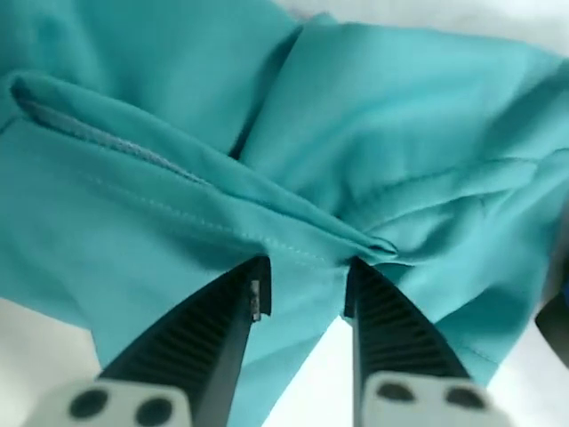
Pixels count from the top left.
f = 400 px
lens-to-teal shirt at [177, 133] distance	11.6 centimetres.
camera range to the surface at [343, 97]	10.8 centimetres.
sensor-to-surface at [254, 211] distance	12.5 centimetres.
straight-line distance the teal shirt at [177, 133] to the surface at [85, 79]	2.9 centimetres.
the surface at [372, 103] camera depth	11.0 centimetres.
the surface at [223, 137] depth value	12.1 centimetres.
